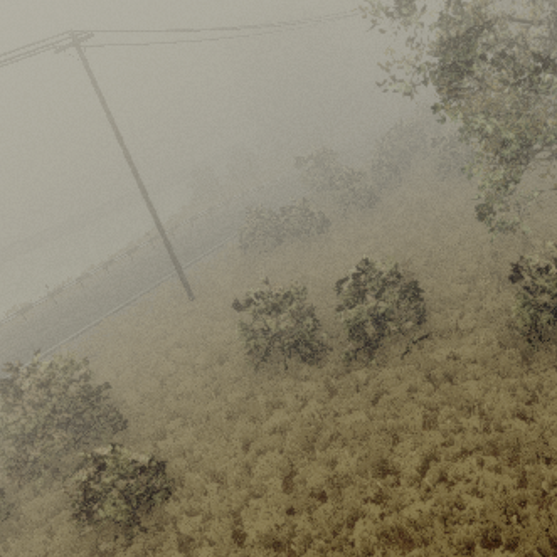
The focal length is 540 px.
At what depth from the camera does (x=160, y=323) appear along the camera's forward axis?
82.1 ft

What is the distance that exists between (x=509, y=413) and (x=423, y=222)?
1551 centimetres

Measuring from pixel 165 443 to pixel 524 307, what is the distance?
10.5 metres

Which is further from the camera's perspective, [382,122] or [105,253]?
[382,122]

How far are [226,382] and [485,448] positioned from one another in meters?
8.59

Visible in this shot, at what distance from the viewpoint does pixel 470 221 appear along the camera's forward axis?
23.7 m

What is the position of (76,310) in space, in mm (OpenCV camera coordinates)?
(-11062, 1903, 32377)

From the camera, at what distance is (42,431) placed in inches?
626

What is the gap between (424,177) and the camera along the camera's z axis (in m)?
32.8

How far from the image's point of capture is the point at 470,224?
23.7m

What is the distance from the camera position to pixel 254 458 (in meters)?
14.0

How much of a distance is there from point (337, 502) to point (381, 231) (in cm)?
1687

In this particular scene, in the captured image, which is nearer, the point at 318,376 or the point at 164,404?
the point at 318,376

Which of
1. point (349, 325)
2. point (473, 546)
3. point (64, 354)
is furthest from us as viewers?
point (64, 354)

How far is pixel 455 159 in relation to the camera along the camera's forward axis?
29.7 meters

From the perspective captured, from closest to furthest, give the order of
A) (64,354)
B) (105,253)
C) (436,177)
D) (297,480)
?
(297,480) → (64,354) → (436,177) → (105,253)

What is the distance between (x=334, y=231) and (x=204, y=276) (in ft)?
24.3

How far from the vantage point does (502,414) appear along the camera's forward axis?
11.7m

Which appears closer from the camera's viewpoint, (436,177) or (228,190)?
(436,177)

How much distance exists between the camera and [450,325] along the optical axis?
1606cm

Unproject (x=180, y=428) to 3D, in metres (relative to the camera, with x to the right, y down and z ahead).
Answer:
(-2.80, 4.49, 16.44)
